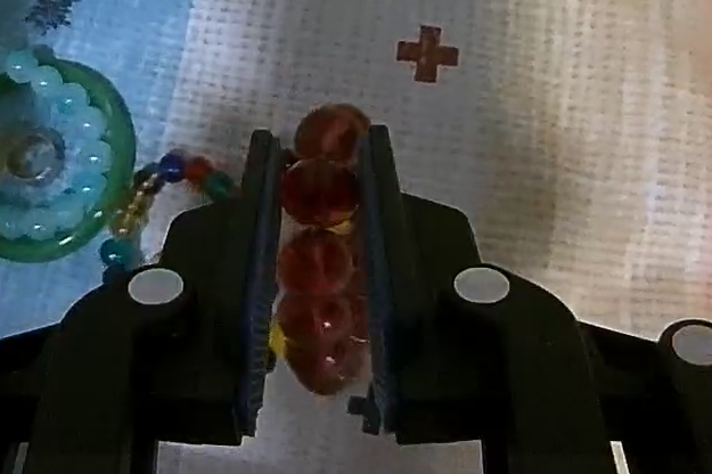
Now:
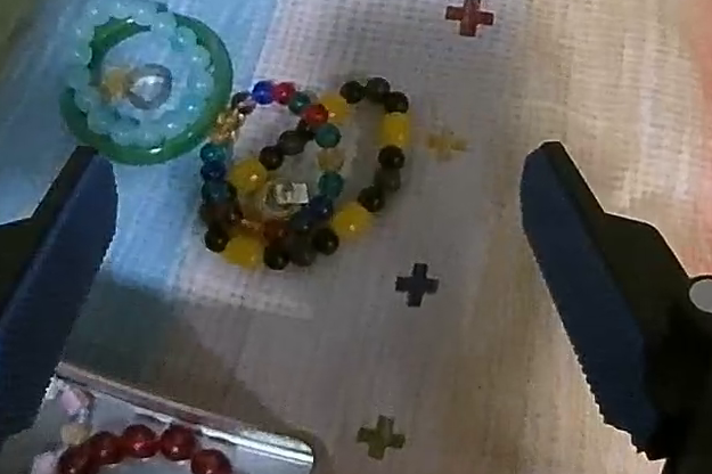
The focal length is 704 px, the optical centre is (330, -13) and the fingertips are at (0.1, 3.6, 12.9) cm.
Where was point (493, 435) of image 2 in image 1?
out of view
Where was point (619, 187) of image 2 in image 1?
[619, 264]
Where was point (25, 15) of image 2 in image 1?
out of view
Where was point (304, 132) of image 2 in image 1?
[227, 218]
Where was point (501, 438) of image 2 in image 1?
out of view
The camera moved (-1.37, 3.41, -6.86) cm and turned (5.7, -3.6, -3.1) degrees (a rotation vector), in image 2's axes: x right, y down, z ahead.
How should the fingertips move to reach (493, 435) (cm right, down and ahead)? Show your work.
In image 1: out of view, so can't triangulate
Depth ≈ 19.3 cm
Right of the camera ≈ 5.4 cm
Down from the camera ≈ 14.8 cm
Offset = (right, down, depth) − fingertips = (5.4, 14.8, 19.3) − (0.1, 3.6, 12.9) = (5.3, 11.2, 6.4) cm
Would closing now pinch that exact spot? no
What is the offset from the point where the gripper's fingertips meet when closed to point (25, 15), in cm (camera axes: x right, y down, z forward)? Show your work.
In image 1: out of view, so can't triangulate
Depth ≈ 31.3 cm
Right of the camera ≈ -14.5 cm
Down from the camera ≈ 1.3 cm
Offset = (right, down, depth) − fingertips = (-14.5, 1.3, 31.3) − (0.1, 3.6, 12.9) = (-14.6, -2.3, 18.4) cm
Would closing now pinch that exact spot? no
